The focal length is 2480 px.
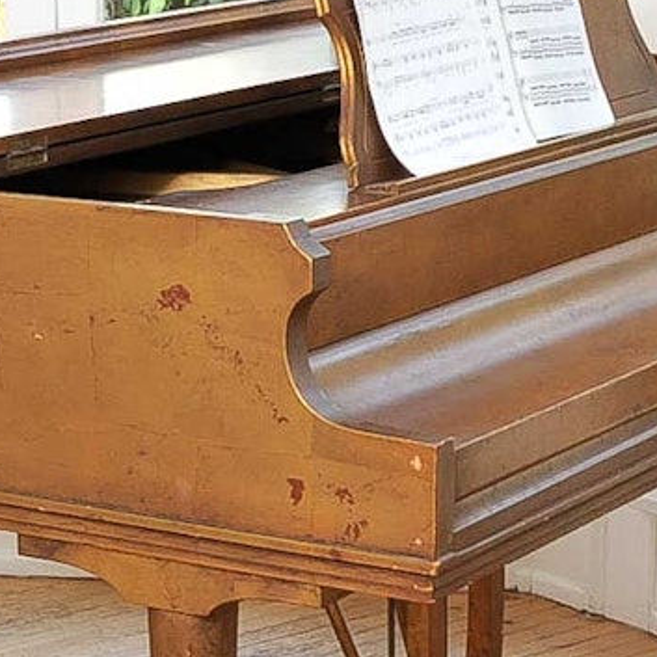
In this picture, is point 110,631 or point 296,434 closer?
point 296,434

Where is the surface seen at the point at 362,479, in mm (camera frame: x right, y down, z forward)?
(30, 134, 2207)

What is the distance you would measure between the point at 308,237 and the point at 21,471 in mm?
404

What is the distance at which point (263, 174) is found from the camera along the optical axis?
8.86 ft

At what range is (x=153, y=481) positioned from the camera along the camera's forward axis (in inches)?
91.7

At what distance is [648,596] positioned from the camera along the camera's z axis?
4.10 m

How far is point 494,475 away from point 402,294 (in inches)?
11.0

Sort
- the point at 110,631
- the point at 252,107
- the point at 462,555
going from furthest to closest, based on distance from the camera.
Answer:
the point at 110,631, the point at 252,107, the point at 462,555

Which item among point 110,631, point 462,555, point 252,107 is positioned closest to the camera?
point 462,555

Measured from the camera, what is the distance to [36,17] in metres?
4.33

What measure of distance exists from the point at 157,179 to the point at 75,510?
47 cm

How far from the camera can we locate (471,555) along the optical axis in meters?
2.23

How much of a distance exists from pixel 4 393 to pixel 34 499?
11 centimetres

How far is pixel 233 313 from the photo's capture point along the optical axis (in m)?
2.25

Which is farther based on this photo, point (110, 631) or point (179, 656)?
point (110, 631)

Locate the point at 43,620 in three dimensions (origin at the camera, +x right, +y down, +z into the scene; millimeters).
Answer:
(-482, 494, 4183)

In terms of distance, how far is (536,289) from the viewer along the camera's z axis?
8.71ft

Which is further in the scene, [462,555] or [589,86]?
[589,86]

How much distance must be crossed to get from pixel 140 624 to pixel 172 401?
1.92m

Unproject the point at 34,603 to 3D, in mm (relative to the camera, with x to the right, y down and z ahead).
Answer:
(-509, 476, 4277)

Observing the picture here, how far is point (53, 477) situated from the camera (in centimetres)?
239

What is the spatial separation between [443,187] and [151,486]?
1.50 ft

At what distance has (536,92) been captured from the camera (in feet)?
9.06
